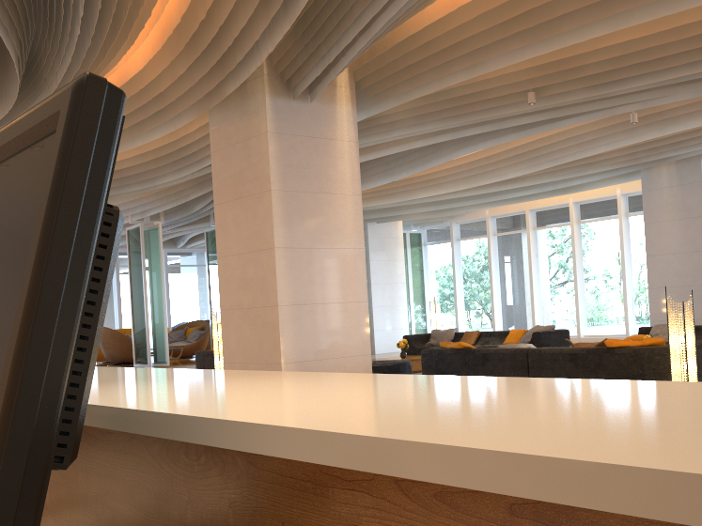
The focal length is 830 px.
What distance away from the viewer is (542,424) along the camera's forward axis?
0.45 meters

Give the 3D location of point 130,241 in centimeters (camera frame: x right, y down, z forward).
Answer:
(-502, -47, 1942)

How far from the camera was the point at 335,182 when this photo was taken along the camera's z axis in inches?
380

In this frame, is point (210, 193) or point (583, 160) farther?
point (210, 193)

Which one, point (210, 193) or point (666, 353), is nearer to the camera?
point (666, 353)

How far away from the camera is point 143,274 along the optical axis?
18685mm

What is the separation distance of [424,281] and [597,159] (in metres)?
9.48

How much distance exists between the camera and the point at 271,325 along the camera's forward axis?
9.12m

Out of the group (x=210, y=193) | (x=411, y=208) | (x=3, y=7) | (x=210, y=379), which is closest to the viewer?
(x=210, y=379)

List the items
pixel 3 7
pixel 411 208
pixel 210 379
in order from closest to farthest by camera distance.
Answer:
pixel 210 379 < pixel 3 7 < pixel 411 208

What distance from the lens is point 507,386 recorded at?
67cm

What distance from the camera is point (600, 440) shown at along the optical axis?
0.39 m

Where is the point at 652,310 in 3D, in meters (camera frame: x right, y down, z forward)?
(5.77, 0.90, 15.58)

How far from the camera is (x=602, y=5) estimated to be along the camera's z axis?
288 inches

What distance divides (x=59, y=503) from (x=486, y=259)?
22.0m

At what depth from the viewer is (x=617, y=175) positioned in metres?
17.0

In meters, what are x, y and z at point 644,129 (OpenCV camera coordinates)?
(4.43, -2.02, 12.44)

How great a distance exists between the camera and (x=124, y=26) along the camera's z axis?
8208 millimetres

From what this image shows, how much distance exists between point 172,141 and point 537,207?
1102 centimetres

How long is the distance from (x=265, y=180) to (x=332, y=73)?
4.59ft

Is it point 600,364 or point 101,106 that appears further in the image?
point 600,364

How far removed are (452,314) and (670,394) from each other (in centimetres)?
2324

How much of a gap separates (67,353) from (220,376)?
0.53m
